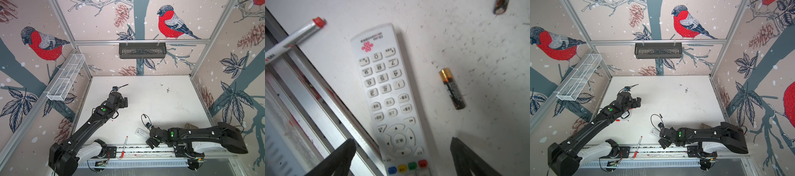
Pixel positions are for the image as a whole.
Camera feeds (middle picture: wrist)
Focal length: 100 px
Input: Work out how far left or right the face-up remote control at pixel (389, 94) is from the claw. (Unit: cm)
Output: left: 1.3 cm
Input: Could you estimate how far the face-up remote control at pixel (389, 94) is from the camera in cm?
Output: ~10.1 cm
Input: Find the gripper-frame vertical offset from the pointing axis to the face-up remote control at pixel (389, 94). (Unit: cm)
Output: up: 3.5 cm
